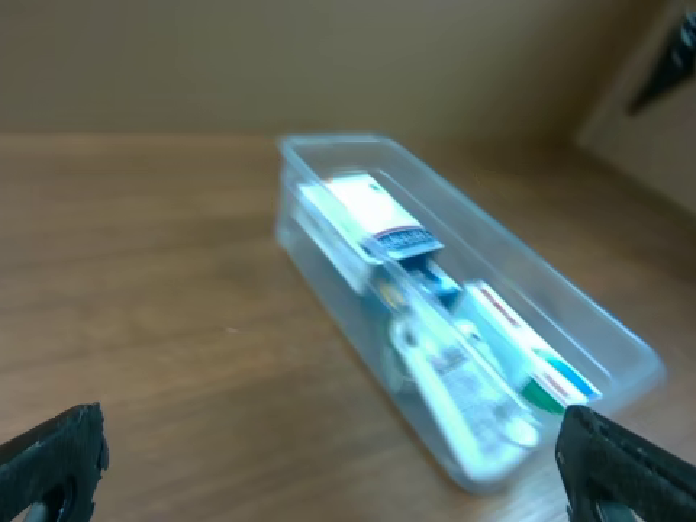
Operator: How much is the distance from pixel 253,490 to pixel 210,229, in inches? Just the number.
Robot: 10.0
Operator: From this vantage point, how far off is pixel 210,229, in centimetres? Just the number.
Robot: 44.8
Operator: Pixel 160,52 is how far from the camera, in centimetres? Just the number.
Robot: 51.0
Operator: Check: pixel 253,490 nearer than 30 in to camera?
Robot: Yes
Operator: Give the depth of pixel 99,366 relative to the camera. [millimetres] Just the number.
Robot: 305
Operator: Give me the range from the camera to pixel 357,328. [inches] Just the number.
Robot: 14.5
